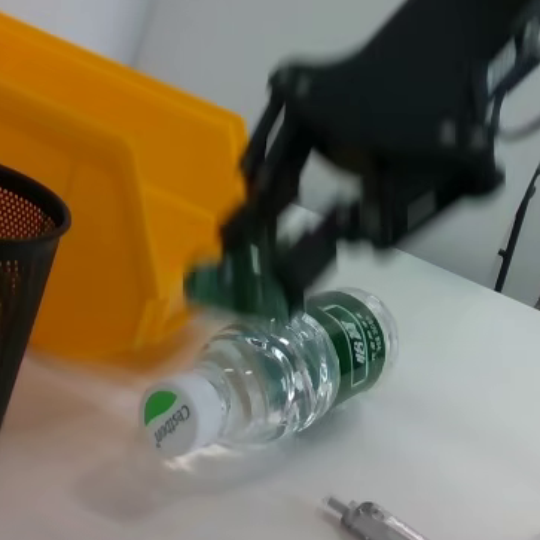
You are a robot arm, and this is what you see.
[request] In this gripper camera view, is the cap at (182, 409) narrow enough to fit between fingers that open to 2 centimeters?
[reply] No
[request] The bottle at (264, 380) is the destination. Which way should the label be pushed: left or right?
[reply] Left
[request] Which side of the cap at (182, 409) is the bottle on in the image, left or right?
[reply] Right
